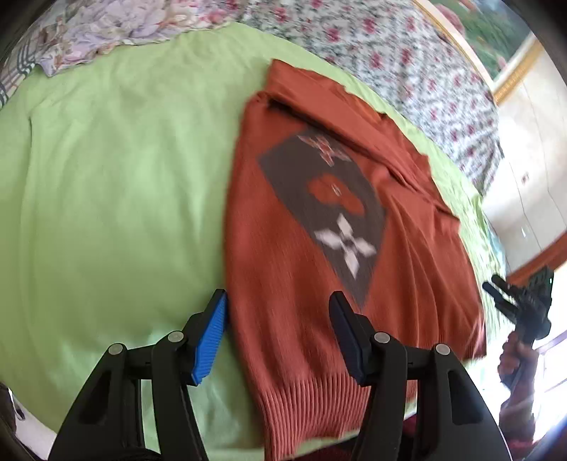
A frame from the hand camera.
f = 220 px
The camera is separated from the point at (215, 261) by 14.1 centimeters.
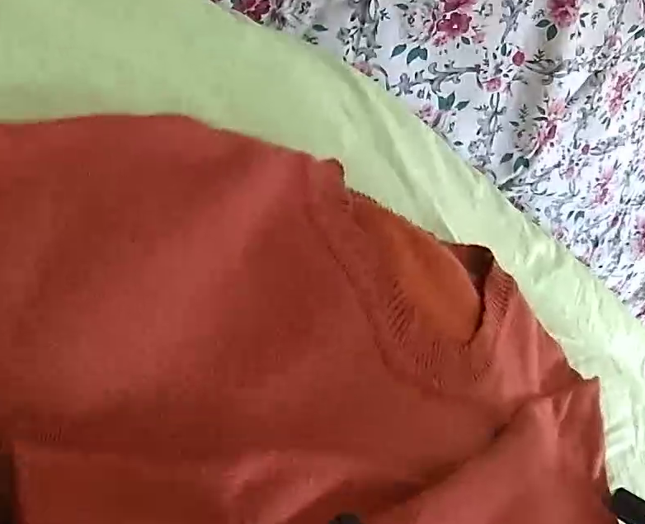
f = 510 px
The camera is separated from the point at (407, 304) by 25.0 centimeters.
